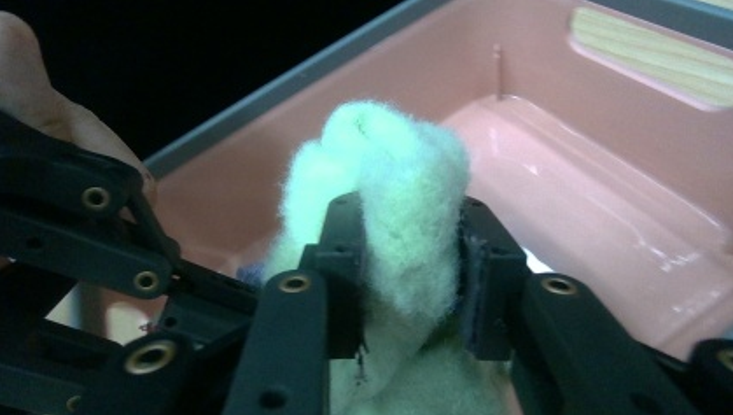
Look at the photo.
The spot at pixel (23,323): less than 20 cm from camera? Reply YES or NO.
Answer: YES
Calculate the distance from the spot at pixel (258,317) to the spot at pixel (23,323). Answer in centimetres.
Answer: The distance is about 8.8 cm.
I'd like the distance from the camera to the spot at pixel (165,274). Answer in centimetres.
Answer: Looks like 9.4 cm.
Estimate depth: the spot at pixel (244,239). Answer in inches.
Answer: About 9.6 in from the camera.
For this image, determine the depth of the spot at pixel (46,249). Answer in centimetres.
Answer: The camera is 8.4 cm from the spot at pixel (46,249).
